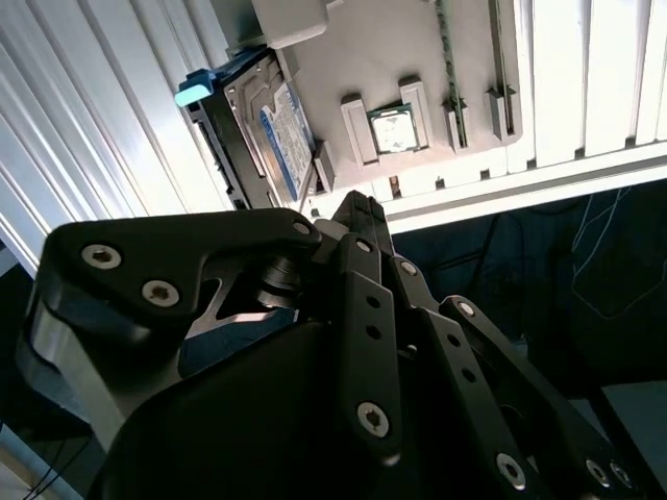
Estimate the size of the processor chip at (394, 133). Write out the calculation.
True size ~ 3.4 cm
Edges: (389, 109), (398, 151)
Apparent size = sqrt((398 - 389)**2 + (151 - 109)**2) = 43 px
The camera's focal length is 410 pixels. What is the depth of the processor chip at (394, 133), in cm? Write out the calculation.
Distance = focal length * true size / apparent size = 410 * 3.4 / 43 = 32.4 cm
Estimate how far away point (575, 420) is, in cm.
9.1
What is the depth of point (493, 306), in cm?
148.2
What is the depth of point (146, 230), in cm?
8.6
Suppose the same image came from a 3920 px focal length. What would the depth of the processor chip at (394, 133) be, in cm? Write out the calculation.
Distance = focal length * true size / apparent size = 3920 * 3.4 / 43 = 310.0 cm
